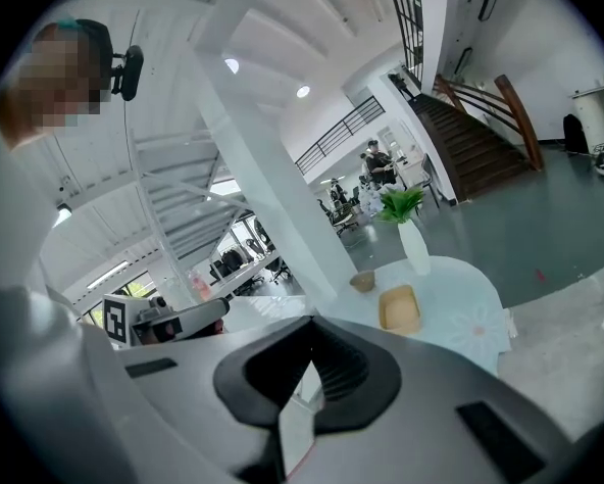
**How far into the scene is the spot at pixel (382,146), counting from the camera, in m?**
Its depth is about 3.774 meters.

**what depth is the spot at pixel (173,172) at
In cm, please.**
Roughly 80.6 centimeters from the viewpoint.

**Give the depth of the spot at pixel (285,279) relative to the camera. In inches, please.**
It's about 128.0 inches away.

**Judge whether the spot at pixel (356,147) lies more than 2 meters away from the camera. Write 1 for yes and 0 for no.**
1

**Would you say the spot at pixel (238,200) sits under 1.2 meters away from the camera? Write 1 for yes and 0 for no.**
1

